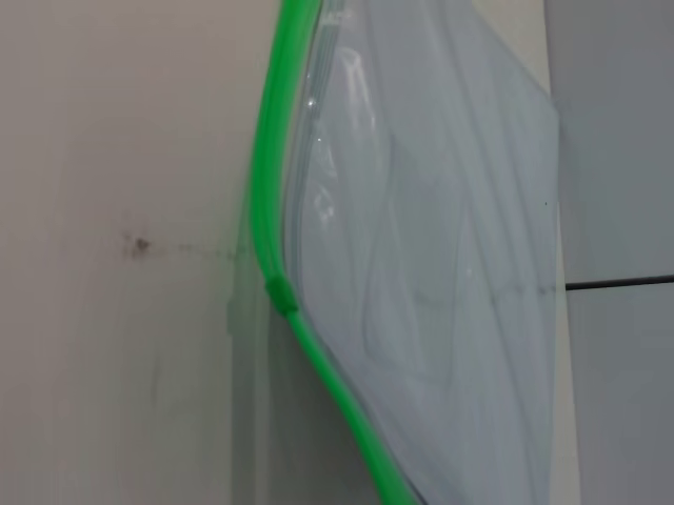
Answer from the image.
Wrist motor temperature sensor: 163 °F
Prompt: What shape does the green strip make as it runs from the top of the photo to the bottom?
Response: It makes a bent, curved line that bulges toward the left.

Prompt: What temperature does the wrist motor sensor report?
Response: The wrist motor sensor reports 163 °F.

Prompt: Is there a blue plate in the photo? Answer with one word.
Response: No

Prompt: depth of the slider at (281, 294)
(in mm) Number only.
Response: 219

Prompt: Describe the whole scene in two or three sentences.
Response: A clear, wrinkled plastic pouch with a bright green strip along one edge lies on a pale, slightly shiny surface. The surface has a small dark smudge on the left, and grey panels separated by a dark line are visible on the right.

